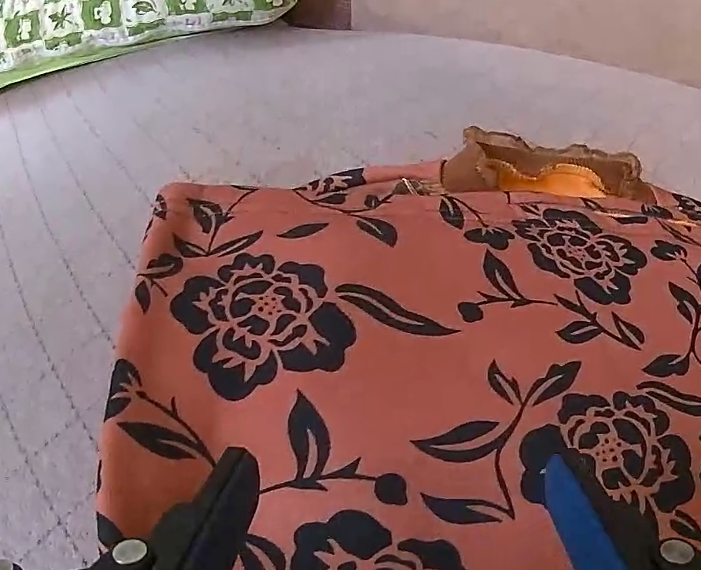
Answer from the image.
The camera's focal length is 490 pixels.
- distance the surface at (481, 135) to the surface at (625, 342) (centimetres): 17
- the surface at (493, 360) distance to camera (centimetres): 19
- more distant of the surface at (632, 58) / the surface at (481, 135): surface at (632, 58)
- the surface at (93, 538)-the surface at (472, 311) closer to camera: surface at (93, 538)
